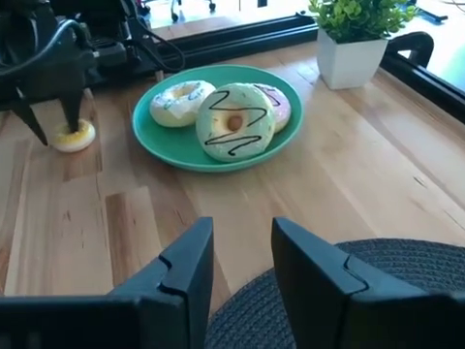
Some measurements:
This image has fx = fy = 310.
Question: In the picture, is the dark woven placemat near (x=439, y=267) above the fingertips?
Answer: No.

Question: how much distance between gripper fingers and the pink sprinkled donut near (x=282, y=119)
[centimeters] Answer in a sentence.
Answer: The pink sprinkled donut near (x=282, y=119) sits 25.7 centimeters from the gripper's fingertips.

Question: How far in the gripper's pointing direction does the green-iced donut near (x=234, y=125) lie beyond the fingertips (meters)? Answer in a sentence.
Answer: Along the tool axis, the green-iced donut near (x=234, y=125) sits beyond the tool tip by 0.225 meters.

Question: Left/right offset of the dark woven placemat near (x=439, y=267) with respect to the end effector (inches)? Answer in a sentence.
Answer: The lateral offset of the dark woven placemat near (x=439, y=267) from the gripper fingertips is 6.4 inches to the right.

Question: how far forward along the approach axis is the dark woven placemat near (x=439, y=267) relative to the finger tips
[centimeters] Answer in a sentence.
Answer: The gripper's remaining advance to be level with the dark woven placemat near (x=439, y=267) is 10.6 centimeters.

